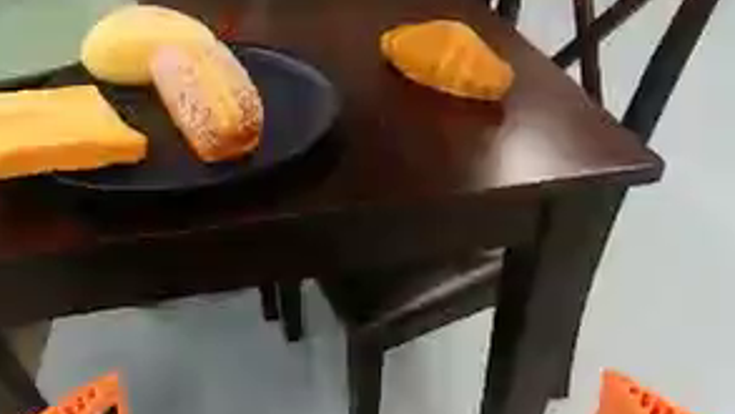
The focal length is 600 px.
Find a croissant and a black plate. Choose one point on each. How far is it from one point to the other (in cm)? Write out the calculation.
Croissant: pixel (442, 56), depth ≈ 51.4 cm
Black plate: pixel (297, 96), depth ≈ 51.5 cm
Offset in the image plane ≈ 12.9 cm
Depth offset = 51.5 − 51.4 = 0.1 cm
Total distance = √(offset in the image plane² + depth offset²) = √(12.9² + 0.1²) = 12.9 cm
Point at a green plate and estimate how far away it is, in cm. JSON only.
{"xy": [6, 38], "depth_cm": 64.5}
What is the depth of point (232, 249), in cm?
40.7
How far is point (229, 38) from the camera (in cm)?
62.8
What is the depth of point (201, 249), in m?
0.400
